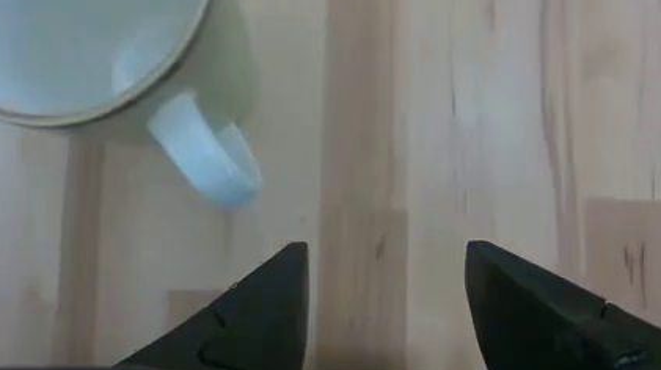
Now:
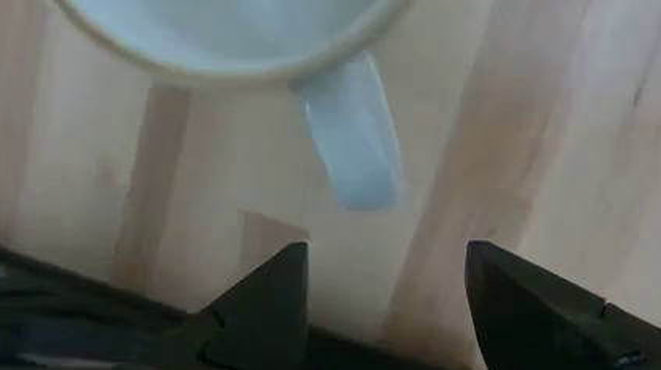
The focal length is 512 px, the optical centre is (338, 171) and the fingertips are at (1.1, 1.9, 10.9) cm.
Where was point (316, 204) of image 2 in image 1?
[228, 266]
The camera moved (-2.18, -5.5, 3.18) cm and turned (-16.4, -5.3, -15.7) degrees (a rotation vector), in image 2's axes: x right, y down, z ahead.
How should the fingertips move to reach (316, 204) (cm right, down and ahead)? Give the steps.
In image 1: (228, 266)
Lens distortion: small
With the camera's turn undone = (228, 266) rotated by (16.4, 5.3, 15.7) degrees = (276, 93)
Disparity in y = 93 - 204 = -111 px
Pixels from centre = 93 - 171 = -78 px
Depth = (focal length * move down - pixels from centre * move ahead) / disparity = (512 * (-5.5) - (-78) * 3.18) / (-111) = (-2816 - (-248.04)) / (-111) = -2567.96 / (-111) = 23.1 cm
Right of the camera = (x - centre x) * depth / focal length = (316 - 338) * 23.1 / 512 = -1.0 cm
Down from the camera = (y - centre y) * depth / focal length = (204 - 171) * 23.1 / 512 = 1.5 cm
Offset = (right, down, depth) - fingertips = (-1.0, 1.5, 23.1) - (1.1, 1.9, 10.9) = (-2.1, -0.4, 12.2) cm
Would closing now pinch that exact spot? no
